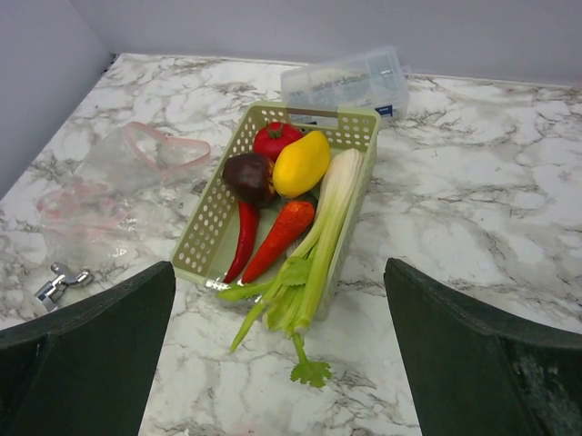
* **the red chili near column 296, row 217 distance from fingertips (centimetres):** 29.9
